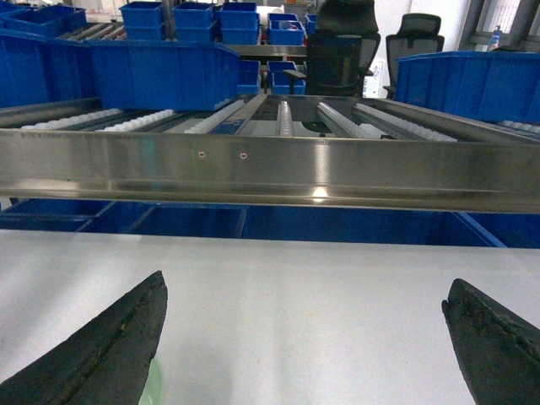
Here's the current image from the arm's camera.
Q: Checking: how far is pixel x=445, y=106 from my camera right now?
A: 948 mm
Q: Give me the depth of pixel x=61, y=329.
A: 394 mm
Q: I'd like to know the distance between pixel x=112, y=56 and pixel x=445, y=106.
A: 913 mm
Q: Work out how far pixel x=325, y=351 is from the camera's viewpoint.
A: 377 mm
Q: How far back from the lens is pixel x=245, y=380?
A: 343 mm
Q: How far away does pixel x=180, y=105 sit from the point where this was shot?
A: 943 mm
